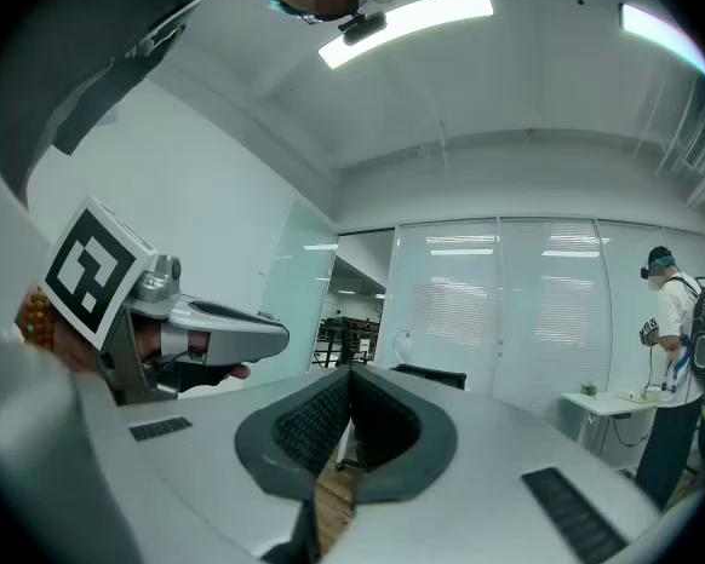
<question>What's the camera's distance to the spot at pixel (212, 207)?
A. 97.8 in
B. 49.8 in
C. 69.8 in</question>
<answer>B. 49.8 in</answer>
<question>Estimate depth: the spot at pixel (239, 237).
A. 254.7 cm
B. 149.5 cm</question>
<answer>B. 149.5 cm</answer>
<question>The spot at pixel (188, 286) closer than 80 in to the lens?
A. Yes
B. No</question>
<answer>A. Yes</answer>
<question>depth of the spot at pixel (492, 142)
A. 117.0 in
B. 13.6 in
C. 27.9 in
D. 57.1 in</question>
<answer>D. 57.1 in</answer>
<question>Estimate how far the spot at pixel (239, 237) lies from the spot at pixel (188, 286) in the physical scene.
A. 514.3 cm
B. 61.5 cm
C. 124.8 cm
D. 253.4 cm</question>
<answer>B. 61.5 cm</answer>
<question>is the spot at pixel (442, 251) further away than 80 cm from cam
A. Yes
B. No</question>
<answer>A. Yes</answer>
